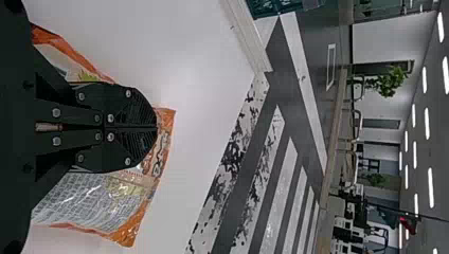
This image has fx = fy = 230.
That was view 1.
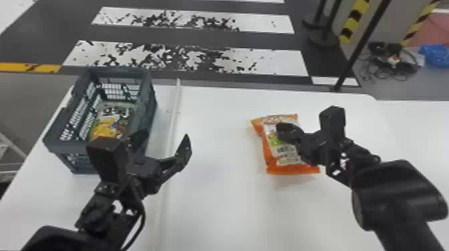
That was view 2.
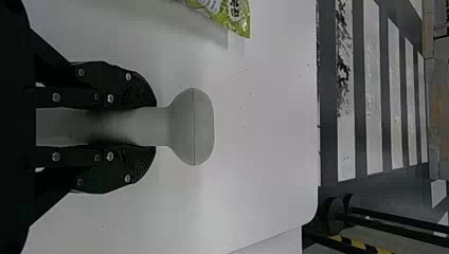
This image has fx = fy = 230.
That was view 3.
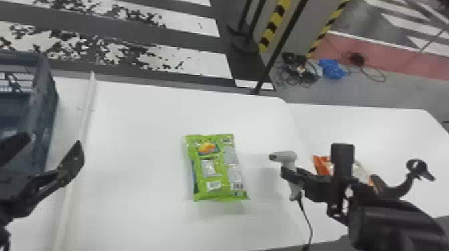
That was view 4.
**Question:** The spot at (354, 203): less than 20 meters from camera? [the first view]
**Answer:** yes

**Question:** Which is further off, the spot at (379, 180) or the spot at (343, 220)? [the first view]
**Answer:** spot at (379, 180)

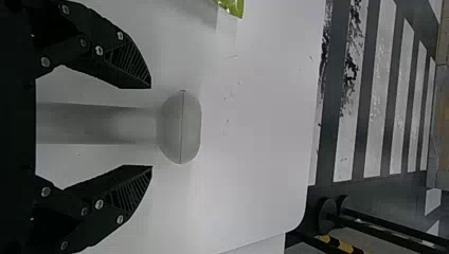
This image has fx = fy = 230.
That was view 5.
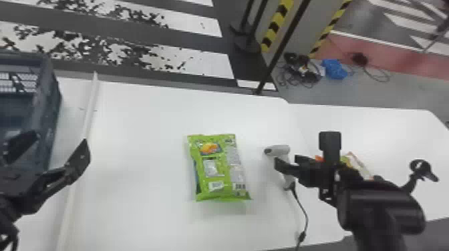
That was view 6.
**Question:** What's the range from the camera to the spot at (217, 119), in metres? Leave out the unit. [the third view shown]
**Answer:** 0.32

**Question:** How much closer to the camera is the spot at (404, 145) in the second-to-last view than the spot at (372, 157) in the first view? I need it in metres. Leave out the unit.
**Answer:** 9.48

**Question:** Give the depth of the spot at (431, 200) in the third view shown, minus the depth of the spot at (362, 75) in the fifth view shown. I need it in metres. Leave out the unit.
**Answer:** 2.43

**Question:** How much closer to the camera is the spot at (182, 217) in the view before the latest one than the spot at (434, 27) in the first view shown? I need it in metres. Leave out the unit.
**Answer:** 7.60

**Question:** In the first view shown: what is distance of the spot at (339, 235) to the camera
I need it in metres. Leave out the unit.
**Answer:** 7.78

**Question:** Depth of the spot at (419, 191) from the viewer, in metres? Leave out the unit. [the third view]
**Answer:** 4.24

